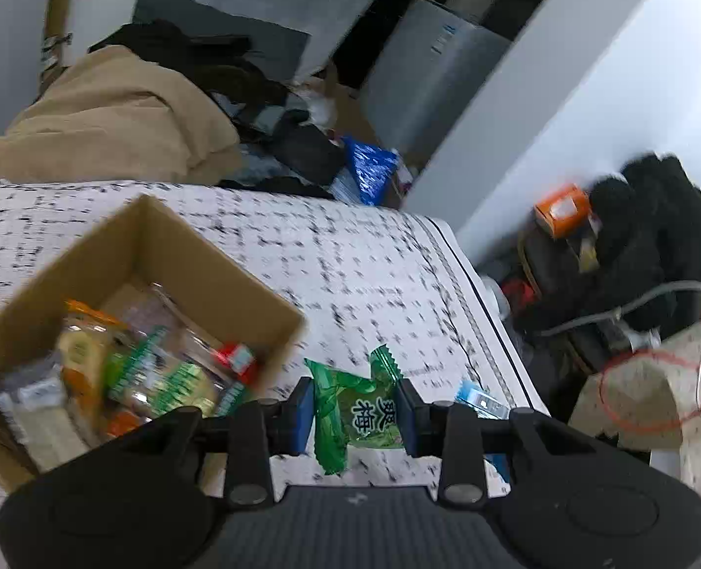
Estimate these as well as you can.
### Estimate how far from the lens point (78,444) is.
Its depth is about 15.2 centimeters.

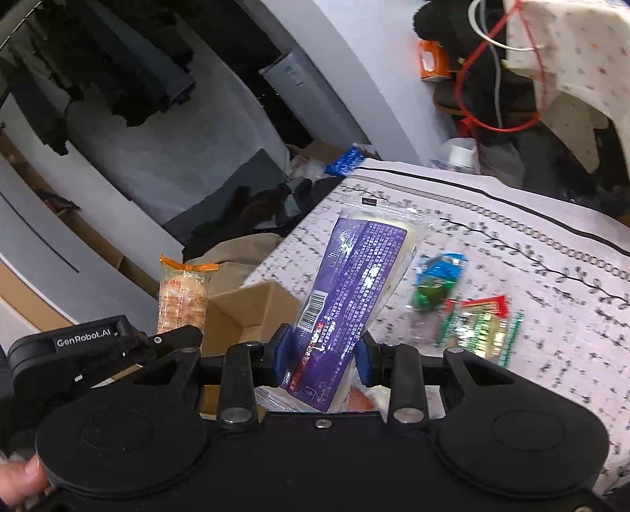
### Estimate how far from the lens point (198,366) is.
Its depth is about 8.0 centimeters.

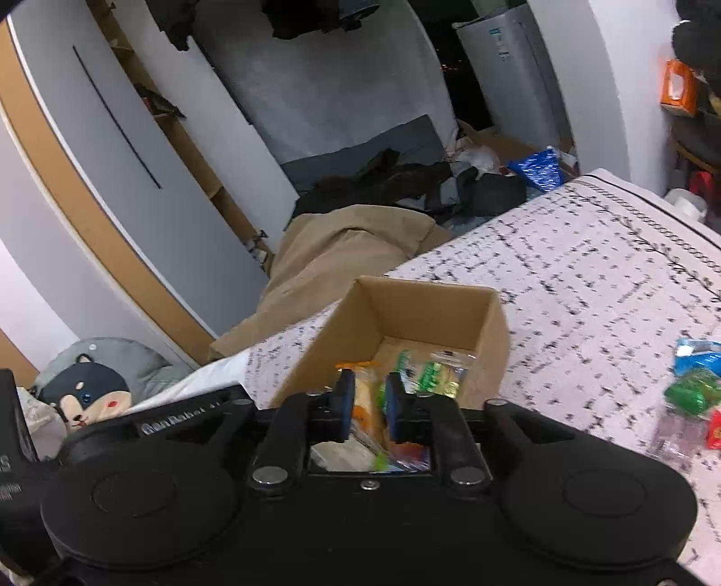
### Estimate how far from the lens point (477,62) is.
Its depth is about 113.9 centimeters.

